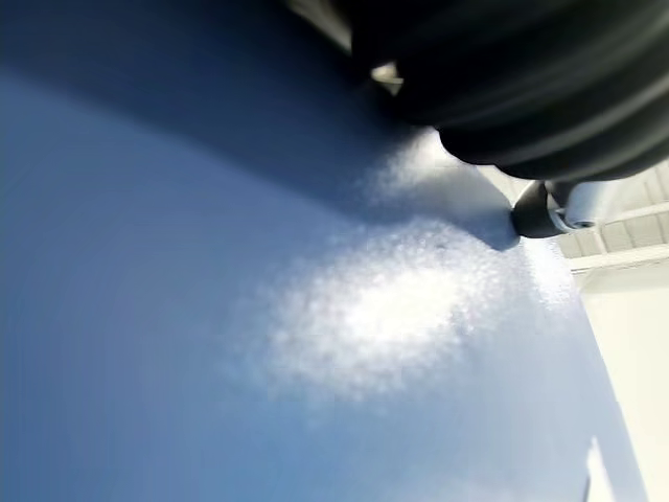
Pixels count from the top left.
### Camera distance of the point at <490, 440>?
0.068 meters

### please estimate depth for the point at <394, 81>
0.086 meters

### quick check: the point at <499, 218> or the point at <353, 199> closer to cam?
The point at <353, 199>

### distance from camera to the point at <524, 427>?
0.081 meters

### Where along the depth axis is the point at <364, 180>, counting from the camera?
0.066 meters

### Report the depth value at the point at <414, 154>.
0.089 meters

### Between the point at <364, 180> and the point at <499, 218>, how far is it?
0.066 meters

